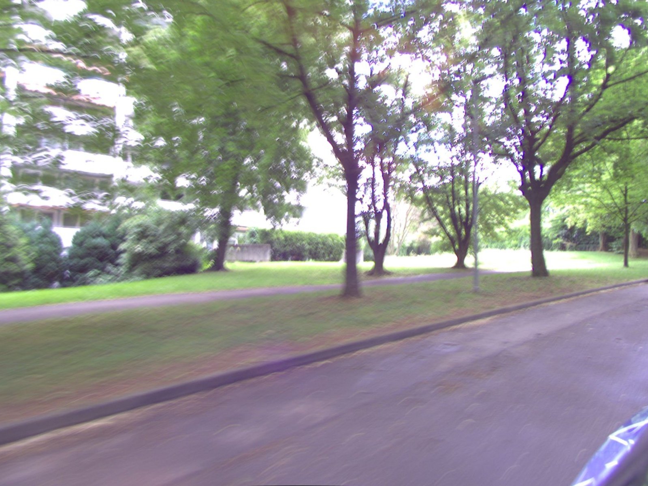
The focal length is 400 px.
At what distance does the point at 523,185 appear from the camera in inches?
640

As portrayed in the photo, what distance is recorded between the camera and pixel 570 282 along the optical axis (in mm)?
13588

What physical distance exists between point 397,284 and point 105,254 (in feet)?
48.9

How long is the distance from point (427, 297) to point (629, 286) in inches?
314

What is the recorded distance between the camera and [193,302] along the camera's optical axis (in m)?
10.6

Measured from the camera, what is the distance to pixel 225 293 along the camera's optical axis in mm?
12781

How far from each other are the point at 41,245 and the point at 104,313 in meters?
12.8

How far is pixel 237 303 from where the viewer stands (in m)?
9.79

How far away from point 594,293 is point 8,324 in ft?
47.1

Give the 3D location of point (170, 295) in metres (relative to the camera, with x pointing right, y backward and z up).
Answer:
(-4.62, -11.86, -1.54)

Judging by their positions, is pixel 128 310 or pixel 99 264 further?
pixel 99 264

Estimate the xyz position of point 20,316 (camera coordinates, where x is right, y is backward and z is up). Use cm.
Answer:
(-676, -858, -158)

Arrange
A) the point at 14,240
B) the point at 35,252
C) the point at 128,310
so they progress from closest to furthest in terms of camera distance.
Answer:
1. the point at 128,310
2. the point at 14,240
3. the point at 35,252

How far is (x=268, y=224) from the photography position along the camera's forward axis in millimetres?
24782

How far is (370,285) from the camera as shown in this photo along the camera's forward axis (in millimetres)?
15418

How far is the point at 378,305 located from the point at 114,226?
1771 centimetres

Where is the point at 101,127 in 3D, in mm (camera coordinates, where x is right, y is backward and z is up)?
(-3146, -5472, 1560)

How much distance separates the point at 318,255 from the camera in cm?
3233

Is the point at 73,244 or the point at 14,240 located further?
the point at 73,244

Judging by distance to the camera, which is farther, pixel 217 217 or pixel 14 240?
pixel 217 217

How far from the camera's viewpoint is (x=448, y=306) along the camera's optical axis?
28.8 ft

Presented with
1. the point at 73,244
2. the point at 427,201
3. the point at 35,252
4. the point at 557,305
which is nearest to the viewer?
the point at 557,305

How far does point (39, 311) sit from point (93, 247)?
1183cm
